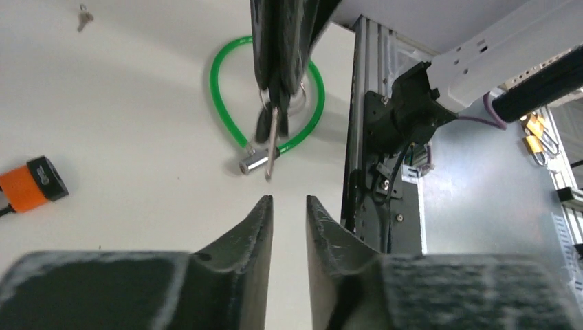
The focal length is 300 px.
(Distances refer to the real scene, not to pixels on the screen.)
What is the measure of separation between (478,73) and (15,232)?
508 mm

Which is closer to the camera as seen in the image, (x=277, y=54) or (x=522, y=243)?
(x=277, y=54)

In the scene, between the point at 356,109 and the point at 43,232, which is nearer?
the point at 43,232

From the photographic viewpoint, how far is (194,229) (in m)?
0.345

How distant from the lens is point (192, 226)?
1.134 ft

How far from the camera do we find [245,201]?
0.381m

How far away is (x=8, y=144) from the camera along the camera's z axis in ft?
1.020

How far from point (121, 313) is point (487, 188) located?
0.661m

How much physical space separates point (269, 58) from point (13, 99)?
37.5 cm

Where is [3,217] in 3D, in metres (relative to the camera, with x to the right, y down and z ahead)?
(-0.282, 0.050, 0.285)

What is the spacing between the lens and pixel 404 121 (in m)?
0.402

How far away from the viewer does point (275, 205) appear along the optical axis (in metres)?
0.394

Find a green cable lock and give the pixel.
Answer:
(254,162)

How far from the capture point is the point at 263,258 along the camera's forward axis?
0.091m

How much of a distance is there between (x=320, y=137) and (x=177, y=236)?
0.252 meters

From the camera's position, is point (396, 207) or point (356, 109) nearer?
point (396, 207)

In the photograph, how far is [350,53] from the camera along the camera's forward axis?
57.9 cm

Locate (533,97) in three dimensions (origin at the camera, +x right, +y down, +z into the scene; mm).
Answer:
(499, -141, 610)
